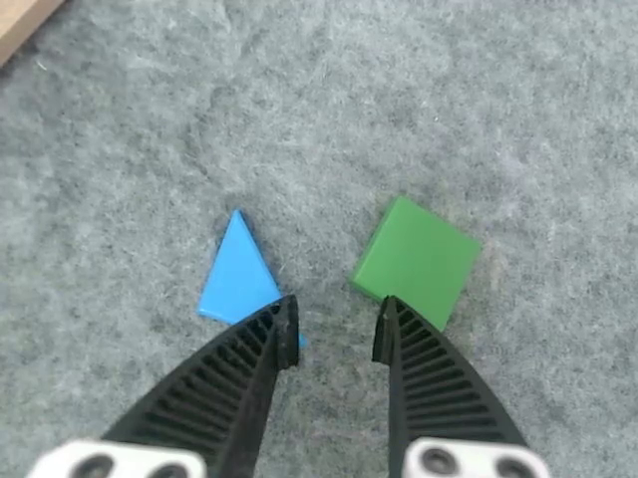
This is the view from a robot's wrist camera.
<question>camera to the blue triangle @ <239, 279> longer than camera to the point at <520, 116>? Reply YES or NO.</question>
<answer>NO.</answer>
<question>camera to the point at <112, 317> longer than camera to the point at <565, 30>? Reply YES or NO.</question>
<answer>NO.</answer>
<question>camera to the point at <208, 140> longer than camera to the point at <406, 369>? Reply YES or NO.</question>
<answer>YES.</answer>
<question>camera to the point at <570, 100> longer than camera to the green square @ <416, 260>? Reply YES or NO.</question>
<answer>YES.</answer>
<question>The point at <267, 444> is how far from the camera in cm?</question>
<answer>14.1 centimetres.</answer>
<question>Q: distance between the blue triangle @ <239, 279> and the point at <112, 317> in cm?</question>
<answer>3.9 centimetres.</answer>
